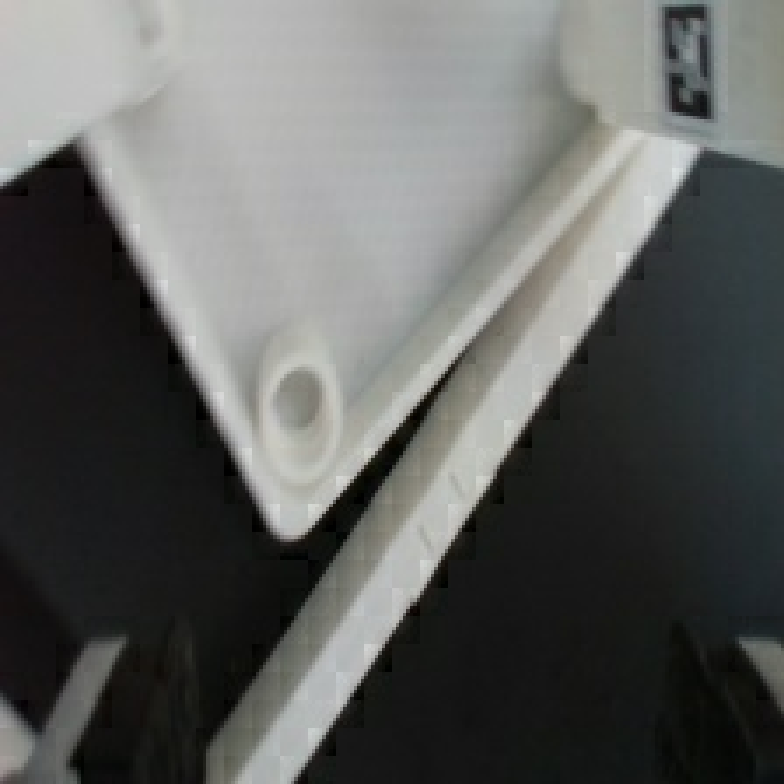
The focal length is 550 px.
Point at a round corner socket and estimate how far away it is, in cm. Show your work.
Position in the image: (299, 393)
Edge pixels: (257, 406), (341, 406)
Apparent size = 341 − 257 = 84 px
Real size ≈ 3.4 cm
Distance from the camera = focal length × real size / apparent size = 550 × 3.4 / 84 = 22.3 cm
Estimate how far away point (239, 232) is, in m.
0.23
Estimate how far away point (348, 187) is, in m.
0.24
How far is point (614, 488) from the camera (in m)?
0.30
